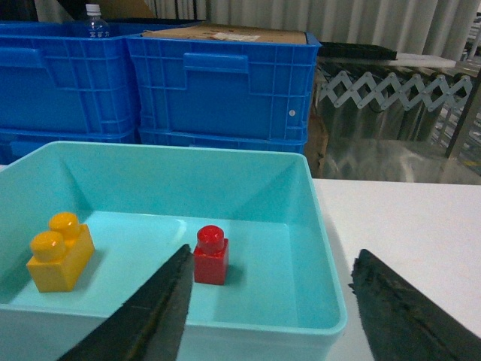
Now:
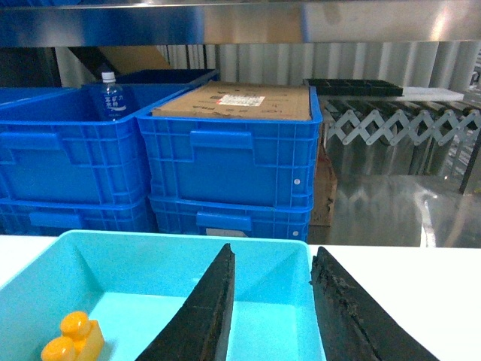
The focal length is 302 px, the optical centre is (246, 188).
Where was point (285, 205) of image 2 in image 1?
[279, 138]
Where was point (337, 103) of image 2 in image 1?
[330, 65]
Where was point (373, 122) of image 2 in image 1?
[365, 84]
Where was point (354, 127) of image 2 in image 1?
[346, 89]
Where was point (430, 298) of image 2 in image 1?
[419, 223]
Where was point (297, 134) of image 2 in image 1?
[295, 60]
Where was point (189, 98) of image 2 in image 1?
[181, 31]
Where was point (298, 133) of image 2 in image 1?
[296, 59]
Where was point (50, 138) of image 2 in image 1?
[31, 54]
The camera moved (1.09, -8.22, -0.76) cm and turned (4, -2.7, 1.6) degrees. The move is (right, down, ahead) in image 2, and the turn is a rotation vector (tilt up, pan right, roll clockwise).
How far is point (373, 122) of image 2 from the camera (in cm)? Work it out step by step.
In image 1: (365, 84)
Lens distortion: small
Corrected for the turn = (365, 84) rotated by (-4, 2.7, -1.6) degrees = (376, 102)
Disparity in y = 102 - 122 = -20 px
Pixels from centre = 102 - 188 = -86 px
Depth = (focal length * move down - pixels from centre * move ahead) / disparity = (302 * (-8.22) - (-86) * (-0.76)) / (-20) = (-2482.44 - 65.36) / (-20) = -2547.8 / (-20) = 127.4 cm
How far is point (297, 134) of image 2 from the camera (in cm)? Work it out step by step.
In image 1: (295, 60)
Lens distortion: small
Corrected for the turn = (295, 60) rotated by (-4, 2.7, -1.6) degrees = (305, 82)
Disparity in y = 82 - 134 = -52 px
Pixels from centre = 82 - 188 = -106 px
Depth = (focal length * move down - pixels from centre * move ahead) / disparity = (302 * (-8.22) - (-106) * (-0.76)) / (-52) = (-2482.44 - 80.56) / (-52) = -2563 / (-52) = 49.3 cm
